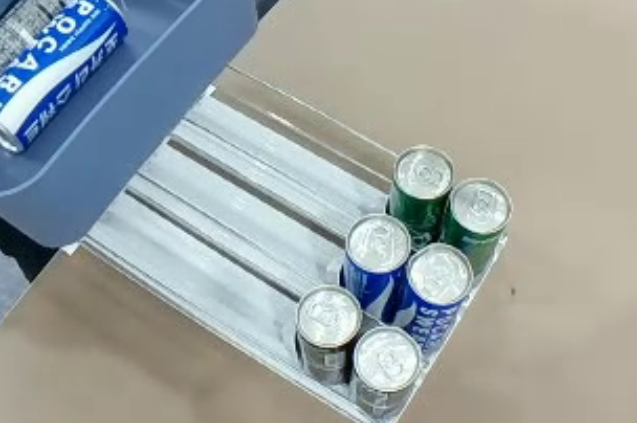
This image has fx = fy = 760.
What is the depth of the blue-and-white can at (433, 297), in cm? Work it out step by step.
True size ≈ 4.7 cm
Endpoints: (405, 283), (459, 310)
Size in the image = √((459 - 405)² + (310 - 283)²) = 60 px
Distance = focal length × true size / size in the image = 760 × 4.7 / 60 = 59.5 cm
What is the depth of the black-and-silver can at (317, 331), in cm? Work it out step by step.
True size ≈ 4.7 cm
Endpoints: (295, 327), (355, 340)
Size in the image = √((355 - 295)² + (340 - 327)²) = 61 px
Distance = focal length × true size / size in the image = 760 × 4.7 / 61 = 58.6 cm
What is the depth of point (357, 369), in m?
0.56
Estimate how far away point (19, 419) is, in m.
0.67
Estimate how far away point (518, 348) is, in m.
0.70
